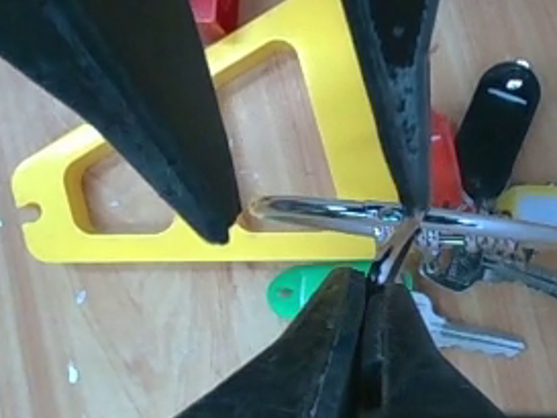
Checking the surface at column 94, row 268 against the surface at column 315, row 396, the farther from the camera turns out to be the surface at column 94, row 268.
Checking the surface at column 517, row 278 against the surface at column 378, row 86, the farther from the camera turns out to be the surface at column 517, row 278.
The surface at column 417, row 33 is at a depth of eleven centimetres.
The surface at column 417, row 33 lies at a distance from the surface at column 264, row 368 of about five centimetres.
The surface at column 517, row 278 and the surface at column 113, row 127 are twenty centimetres apart.
